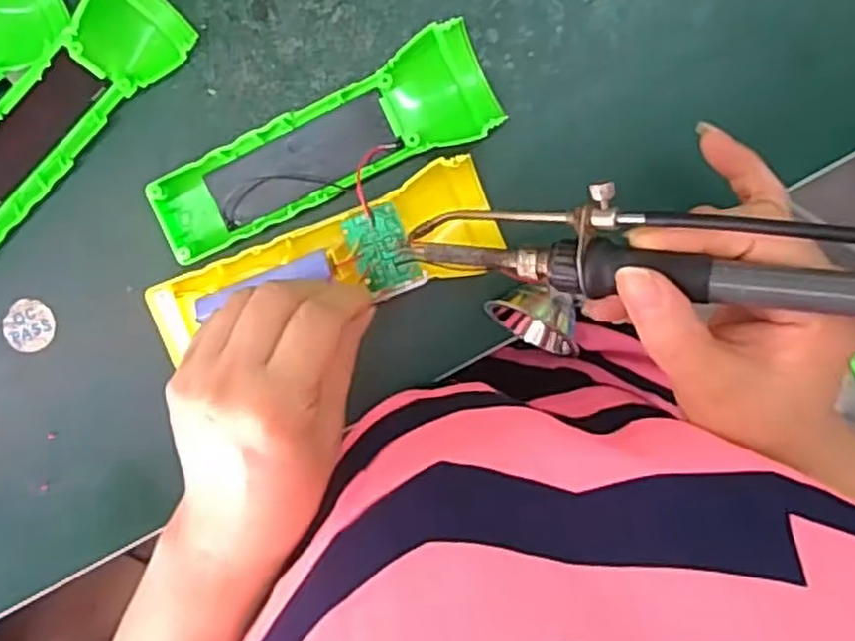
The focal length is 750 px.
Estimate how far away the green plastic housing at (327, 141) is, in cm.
34.8
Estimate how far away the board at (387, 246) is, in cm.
33.3
